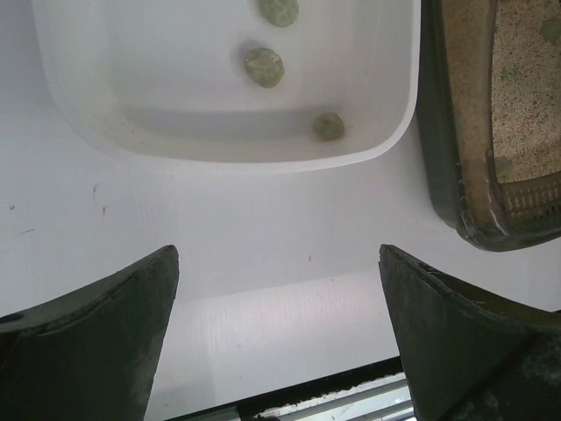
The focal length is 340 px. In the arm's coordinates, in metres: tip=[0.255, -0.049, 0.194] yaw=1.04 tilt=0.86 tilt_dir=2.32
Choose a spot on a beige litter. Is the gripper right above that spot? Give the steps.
Beige litter: pixel (527, 60)
Going straight down, the gripper lands at: (220, 219)
Gap right in the picture ≈ 0.375 m
Gap up in the picture ≈ 0.182 m
Picture right, in the arm's axes = (cos(yaw), sin(yaw)) = (cos(1.04), sin(1.04)) = (0.506, 0.862)
Picture up, in the arm's axes = (-sin(yaw), cos(yaw)) = (-0.862, 0.506)
Move = gap right × picture right + gap up × picture up = 0.375 × (0.506, 0.862) + 0.182 × (-0.862, 0.506) = (0.033, 0.415) m
Goal = tip + move = (0.255, -0.049) + (0.033, 0.415) = (0.288, 0.366) m
Distance to move = √(0.033² + 0.415²) = 0.416 m
Lined up (within 0.02 m)? 0.416 ≥ 0.02, so no
